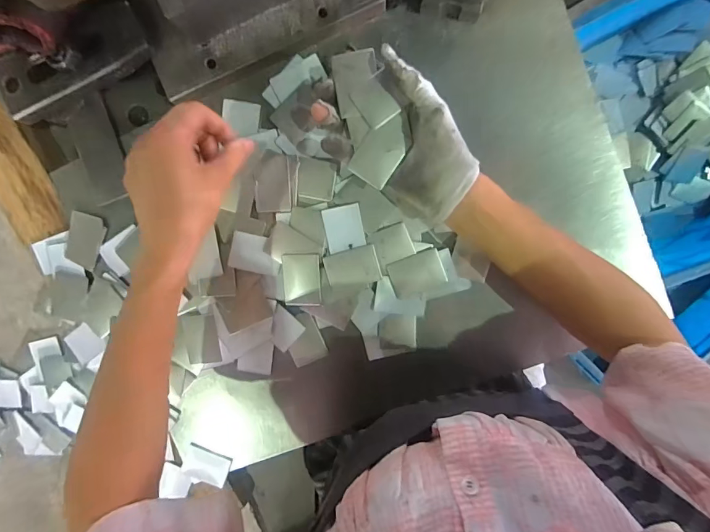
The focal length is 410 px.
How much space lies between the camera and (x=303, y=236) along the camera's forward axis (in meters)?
0.377

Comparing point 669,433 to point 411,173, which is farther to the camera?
point 411,173

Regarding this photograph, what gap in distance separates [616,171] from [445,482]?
30.3cm

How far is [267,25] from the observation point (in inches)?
13.55

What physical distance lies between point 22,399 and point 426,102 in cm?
55.6

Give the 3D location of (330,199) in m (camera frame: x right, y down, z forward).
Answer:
(-0.022, -0.060, 0.372)

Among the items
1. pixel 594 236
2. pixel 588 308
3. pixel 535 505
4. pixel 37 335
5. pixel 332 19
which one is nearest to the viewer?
pixel 535 505

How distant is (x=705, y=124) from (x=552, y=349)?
0.393m

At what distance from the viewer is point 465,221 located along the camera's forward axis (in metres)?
0.319

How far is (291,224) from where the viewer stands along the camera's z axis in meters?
0.377

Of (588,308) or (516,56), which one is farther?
(516,56)

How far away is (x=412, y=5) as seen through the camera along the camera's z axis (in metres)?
0.354

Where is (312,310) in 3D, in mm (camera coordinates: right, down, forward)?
(-41, 43, 392)

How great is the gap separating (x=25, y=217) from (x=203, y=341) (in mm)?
222

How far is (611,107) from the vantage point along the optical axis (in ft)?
1.805

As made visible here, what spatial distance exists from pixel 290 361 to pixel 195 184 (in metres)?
0.202

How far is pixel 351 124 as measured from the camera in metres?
0.334

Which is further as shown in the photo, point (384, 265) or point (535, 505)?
point (384, 265)

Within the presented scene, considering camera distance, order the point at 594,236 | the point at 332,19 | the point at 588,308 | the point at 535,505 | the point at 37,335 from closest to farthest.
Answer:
the point at 535,505
the point at 588,308
the point at 332,19
the point at 594,236
the point at 37,335

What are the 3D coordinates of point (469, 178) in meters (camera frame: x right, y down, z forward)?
(0.084, -0.064, 0.304)

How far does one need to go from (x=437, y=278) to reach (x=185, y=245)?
0.217m

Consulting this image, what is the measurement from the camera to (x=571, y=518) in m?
0.210

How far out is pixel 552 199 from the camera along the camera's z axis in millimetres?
396
